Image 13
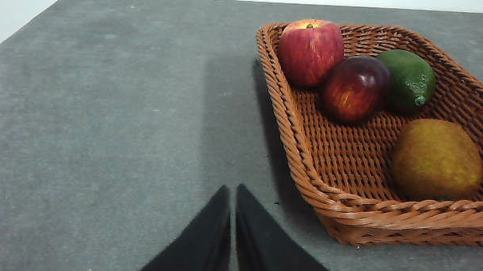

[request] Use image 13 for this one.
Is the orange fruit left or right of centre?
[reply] right
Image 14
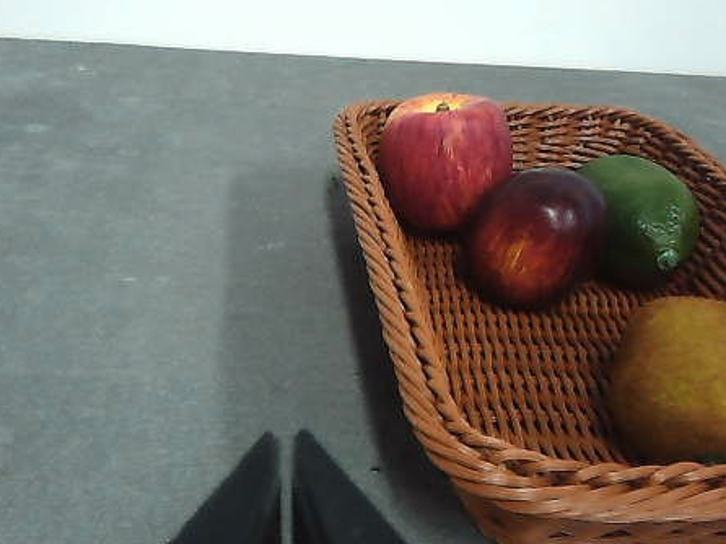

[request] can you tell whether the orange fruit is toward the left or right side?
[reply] right
